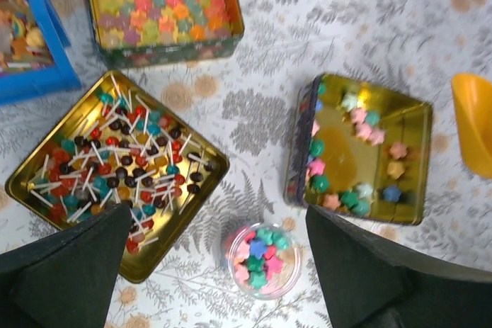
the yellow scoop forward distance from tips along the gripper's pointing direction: 165 mm
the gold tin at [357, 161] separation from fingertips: 344 mm
